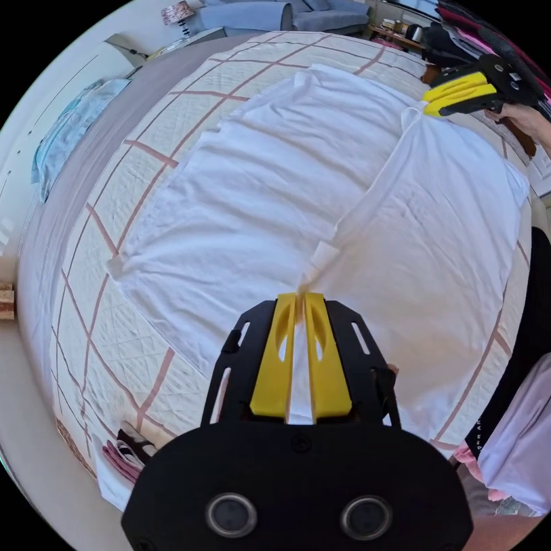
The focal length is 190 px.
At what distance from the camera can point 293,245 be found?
23.3 centimetres

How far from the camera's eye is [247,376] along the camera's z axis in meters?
0.07

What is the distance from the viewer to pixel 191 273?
0.25 meters

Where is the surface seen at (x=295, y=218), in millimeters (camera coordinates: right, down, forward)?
(25, -73, 238)

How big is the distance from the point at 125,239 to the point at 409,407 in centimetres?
53.2

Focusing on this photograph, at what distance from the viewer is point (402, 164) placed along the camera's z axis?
0.22m

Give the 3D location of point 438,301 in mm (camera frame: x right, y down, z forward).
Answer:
(200, 26, 179)

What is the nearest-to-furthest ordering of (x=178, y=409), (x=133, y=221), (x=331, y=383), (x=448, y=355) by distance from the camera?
1. (x=331, y=383)
2. (x=448, y=355)
3. (x=178, y=409)
4. (x=133, y=221)

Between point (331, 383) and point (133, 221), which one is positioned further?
point (133, 221)

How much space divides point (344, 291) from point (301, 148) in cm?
22.1

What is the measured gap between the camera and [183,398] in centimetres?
22.8

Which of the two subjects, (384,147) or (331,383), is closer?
(331,383)

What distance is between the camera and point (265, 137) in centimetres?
27.1

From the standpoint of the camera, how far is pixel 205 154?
288mm

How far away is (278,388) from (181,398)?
0.26 meters

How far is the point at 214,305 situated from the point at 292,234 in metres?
0.14

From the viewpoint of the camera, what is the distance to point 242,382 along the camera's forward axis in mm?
67

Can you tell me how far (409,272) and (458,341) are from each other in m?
0.12

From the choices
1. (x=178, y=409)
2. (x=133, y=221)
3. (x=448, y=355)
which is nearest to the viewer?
(x=448, y=355)

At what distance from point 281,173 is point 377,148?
0.16 metres

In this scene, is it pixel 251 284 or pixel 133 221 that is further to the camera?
pixel 133 221

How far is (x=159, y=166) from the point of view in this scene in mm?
307

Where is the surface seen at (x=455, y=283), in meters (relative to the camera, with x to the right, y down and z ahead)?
(0.232, 0.003, 0.177)
